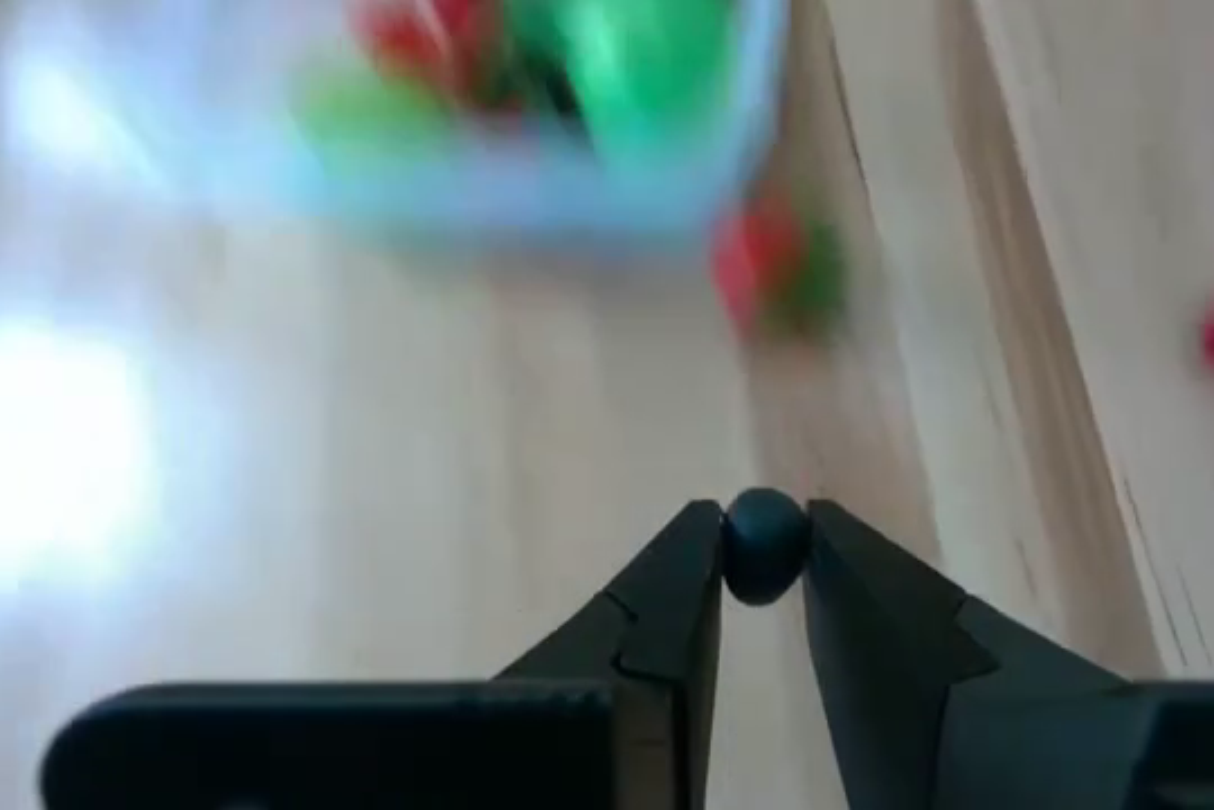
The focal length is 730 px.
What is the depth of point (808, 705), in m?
0.178
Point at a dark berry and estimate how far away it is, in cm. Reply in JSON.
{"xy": [765, 543], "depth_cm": 9.4}
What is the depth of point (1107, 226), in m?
0.197
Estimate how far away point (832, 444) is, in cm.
19.3
